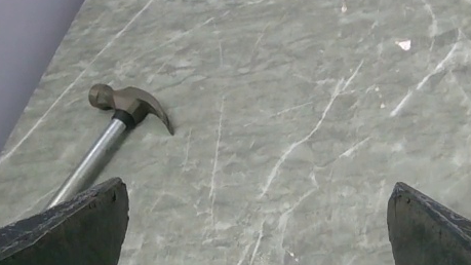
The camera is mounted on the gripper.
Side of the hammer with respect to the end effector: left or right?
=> Left
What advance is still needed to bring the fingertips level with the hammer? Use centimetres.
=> 15 centimeters
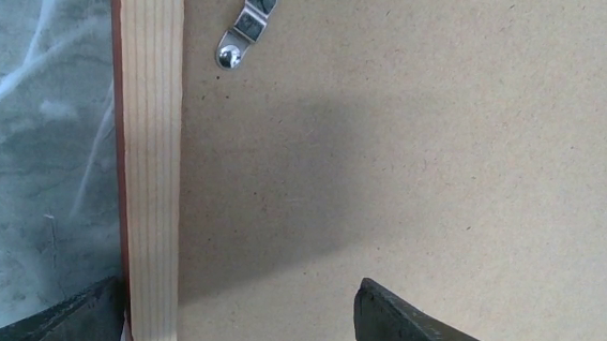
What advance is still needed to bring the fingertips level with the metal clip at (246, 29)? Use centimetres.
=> 4 centimeters
